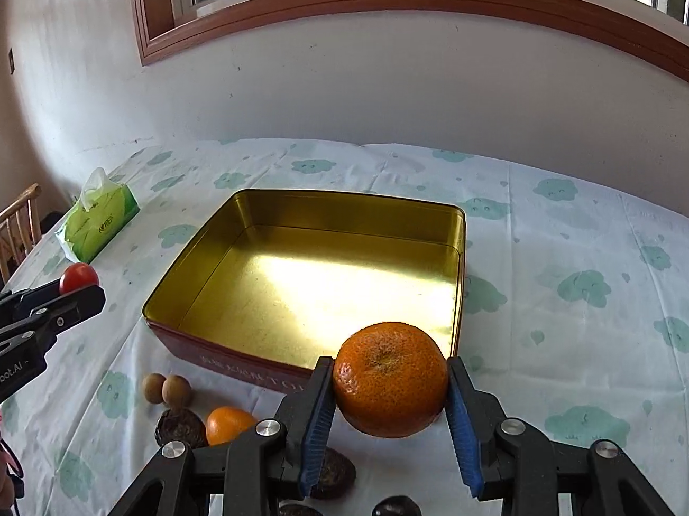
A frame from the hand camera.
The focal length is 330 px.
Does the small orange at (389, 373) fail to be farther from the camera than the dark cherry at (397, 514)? Yes
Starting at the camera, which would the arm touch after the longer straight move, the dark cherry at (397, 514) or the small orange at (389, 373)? The dark cherry
